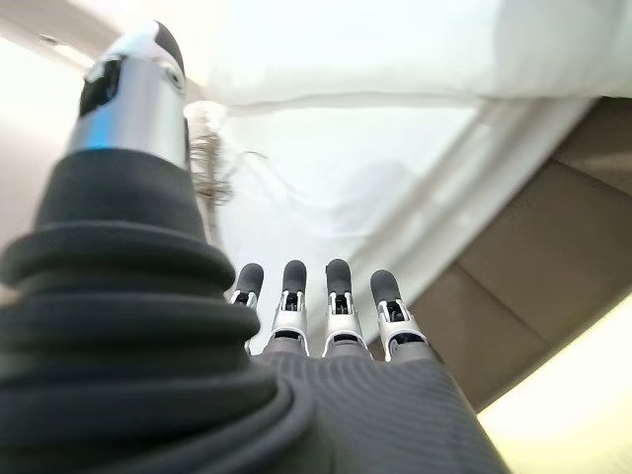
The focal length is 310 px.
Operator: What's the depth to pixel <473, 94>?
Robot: 404 millimetres.
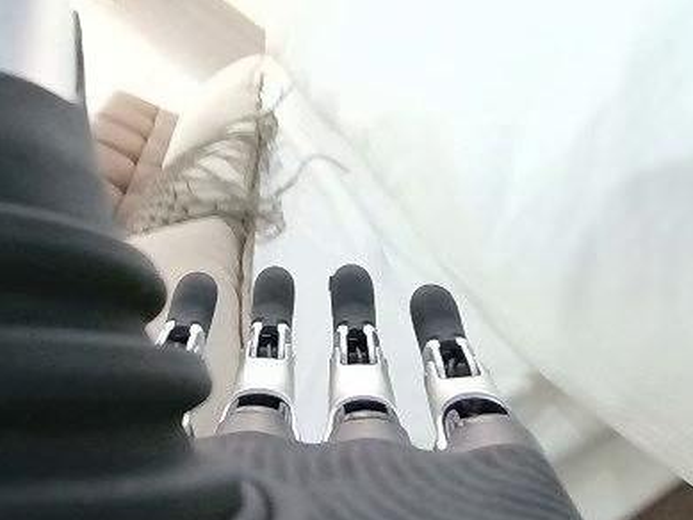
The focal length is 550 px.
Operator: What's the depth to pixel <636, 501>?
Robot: 495 millimetres.
